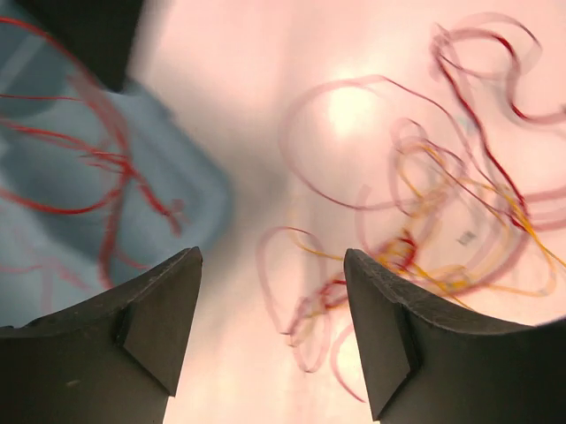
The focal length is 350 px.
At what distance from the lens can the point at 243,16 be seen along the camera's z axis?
1.004 feet

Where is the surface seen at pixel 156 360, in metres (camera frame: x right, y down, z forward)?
(-0.041, 0.046, 0.109)

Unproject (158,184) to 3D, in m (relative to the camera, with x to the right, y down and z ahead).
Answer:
(-0.113, -0.029, 0.306)

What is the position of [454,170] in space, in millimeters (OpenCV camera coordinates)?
(123, -34, 251)

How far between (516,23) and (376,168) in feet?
0.472

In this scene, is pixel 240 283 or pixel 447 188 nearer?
pixel 447 188

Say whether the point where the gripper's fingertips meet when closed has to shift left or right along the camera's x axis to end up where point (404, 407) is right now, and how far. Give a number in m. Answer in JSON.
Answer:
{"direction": "right", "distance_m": 0.038}

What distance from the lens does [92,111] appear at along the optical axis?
331 mm

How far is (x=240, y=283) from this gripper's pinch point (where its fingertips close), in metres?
0.145

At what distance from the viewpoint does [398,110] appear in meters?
0.265

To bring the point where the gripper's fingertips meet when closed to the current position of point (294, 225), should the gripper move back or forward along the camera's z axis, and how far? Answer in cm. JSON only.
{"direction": "forward", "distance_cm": 12.8}

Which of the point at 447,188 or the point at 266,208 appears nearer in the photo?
the point at 447,188

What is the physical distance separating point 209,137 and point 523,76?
0.246 m

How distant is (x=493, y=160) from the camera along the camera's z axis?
0.245 metres

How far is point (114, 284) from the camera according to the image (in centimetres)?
26.8

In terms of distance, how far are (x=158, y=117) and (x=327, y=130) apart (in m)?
0.155

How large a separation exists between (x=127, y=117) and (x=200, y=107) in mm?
70

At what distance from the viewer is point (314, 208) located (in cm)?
27.5

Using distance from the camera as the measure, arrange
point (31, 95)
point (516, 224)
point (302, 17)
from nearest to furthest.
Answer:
1. point (516, 224)
2. point (302, 17)
3. point (31, 95)

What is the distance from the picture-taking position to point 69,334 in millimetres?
66

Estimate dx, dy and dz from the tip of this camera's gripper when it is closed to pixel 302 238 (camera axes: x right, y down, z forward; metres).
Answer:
(0.019, 0.000, 0.126)

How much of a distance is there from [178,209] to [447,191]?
0.216 meters

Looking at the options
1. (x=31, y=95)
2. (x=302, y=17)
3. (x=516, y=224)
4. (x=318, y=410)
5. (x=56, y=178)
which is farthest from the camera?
(x=31, y=95)

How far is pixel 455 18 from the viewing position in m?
0.260

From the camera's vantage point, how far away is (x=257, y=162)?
29.0cm

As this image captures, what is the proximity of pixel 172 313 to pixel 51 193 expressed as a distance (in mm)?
246
